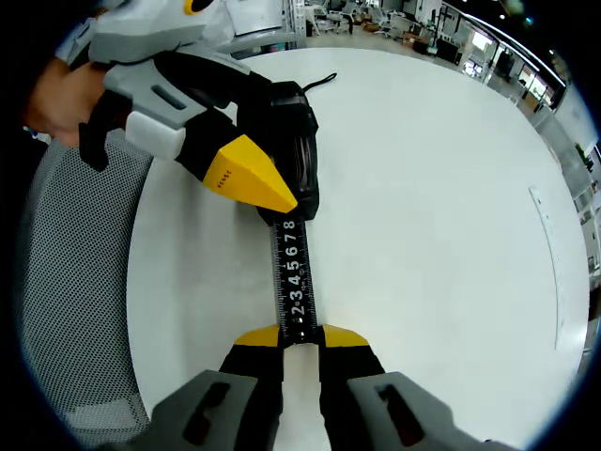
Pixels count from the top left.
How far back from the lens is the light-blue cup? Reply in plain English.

This image doesn't seem to have a light-blue cup in it.

Estimate the real-world distance between the numbered blade located at column 292, row 278 and pixel column 412, row 350. Reply in plain English.

The estimated distance from pixel column 412, row 350 to the numbered blade located at column 292, row 278 is 10.6 cm.

how far is pixel column 292, row 256 from pixel column 250, row 325 in real life
Reply in plain English.

The segment joining pixel column 250, row 325 and pixel column 292, row 256 has a length of 5.9 cm.

